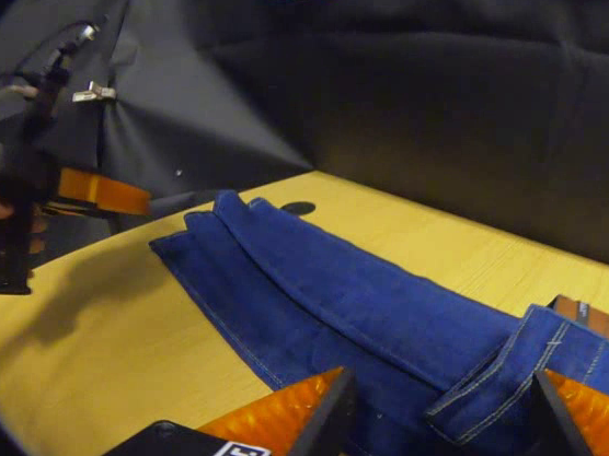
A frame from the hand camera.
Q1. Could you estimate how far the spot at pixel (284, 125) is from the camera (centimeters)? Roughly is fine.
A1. 66

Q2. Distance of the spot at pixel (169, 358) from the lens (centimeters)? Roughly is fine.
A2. 28

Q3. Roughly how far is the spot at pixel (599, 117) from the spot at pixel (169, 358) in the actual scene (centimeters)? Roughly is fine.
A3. 46

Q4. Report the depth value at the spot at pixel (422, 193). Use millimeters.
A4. 474

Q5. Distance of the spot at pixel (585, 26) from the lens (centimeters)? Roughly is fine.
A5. 18

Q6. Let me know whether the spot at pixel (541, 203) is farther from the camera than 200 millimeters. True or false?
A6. true

